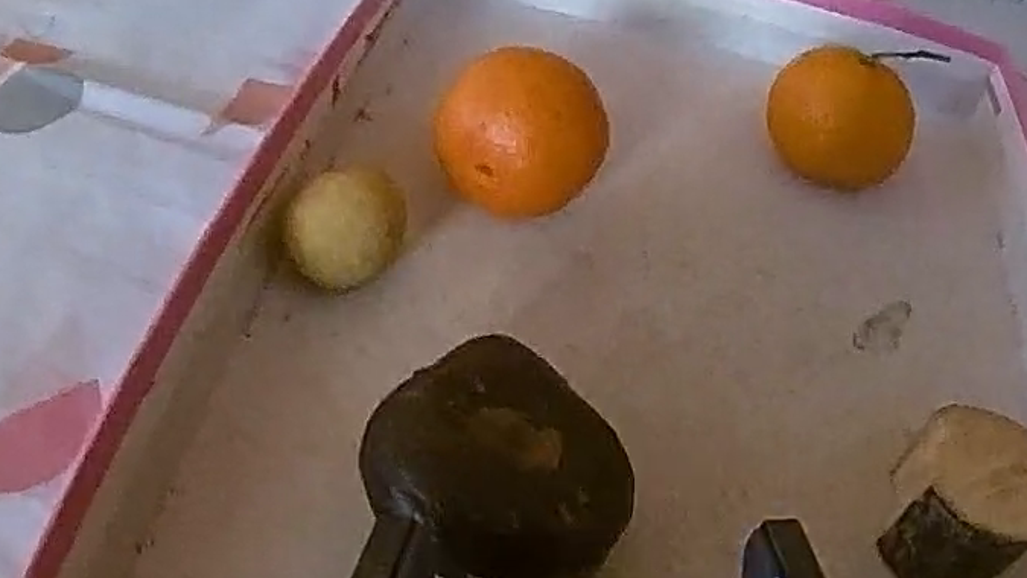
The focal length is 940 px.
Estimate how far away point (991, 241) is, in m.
0.248
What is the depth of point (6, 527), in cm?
14.9
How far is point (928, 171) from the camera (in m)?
0.264
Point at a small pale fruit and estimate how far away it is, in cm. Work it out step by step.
Pixel: (343, 231)
Edges: (300, 271), (392, 179)
Apparent size = √((392 − 300)² + (271 − 179)²) = 130 px
Physical size ≈ 2.7 cm
Distance = focal length × physical size / apparent size = 940 × 2.7 / 130 = 19.5 cm
